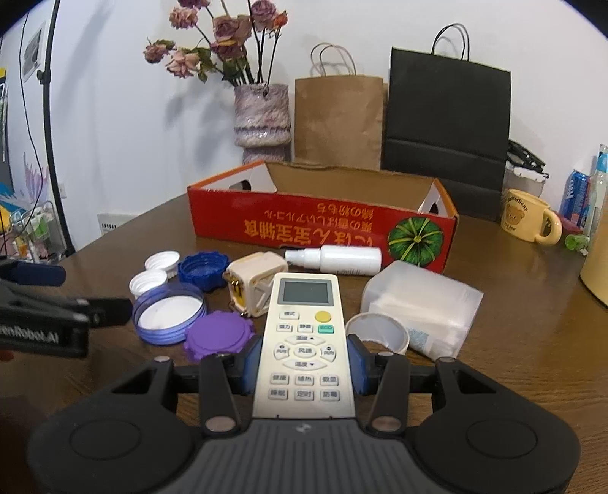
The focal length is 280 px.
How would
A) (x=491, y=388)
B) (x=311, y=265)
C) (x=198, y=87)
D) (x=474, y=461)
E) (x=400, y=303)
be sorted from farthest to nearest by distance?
(x=198, y=87) > (x=311, y=265) > (x=400, y=303) > (x=491, y=388) > (x=474, y=461)

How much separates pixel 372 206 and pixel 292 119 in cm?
47.6

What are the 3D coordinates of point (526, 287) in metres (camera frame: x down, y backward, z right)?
(0.017, -0.275, 0.279)

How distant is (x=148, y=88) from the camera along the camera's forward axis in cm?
67.8

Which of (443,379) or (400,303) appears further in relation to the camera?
(400,303)

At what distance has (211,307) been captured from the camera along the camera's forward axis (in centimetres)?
24.3

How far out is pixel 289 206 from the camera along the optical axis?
0.306 metres

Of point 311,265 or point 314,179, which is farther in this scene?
point 314,179

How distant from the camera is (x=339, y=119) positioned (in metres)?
0.544

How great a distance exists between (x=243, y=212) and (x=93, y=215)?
1214 mm

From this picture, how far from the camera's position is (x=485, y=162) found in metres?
0.444

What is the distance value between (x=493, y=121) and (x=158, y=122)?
0.932m

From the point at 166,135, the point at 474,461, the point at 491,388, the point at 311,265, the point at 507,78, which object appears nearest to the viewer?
the point at 474,461

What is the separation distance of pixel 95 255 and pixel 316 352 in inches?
15.08

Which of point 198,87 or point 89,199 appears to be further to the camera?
point 89,199

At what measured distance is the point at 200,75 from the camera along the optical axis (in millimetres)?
476

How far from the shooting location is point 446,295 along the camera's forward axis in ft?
0.632

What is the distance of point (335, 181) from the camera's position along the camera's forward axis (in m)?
0.501

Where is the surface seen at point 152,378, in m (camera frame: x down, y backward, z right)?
(0.032, -0.075, -0.048)

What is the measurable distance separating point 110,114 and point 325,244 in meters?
1.067

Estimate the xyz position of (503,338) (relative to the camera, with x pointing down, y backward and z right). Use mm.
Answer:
(58, -205, 179)

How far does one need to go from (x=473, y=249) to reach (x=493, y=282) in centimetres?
9.3

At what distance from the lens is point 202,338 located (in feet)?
0.603
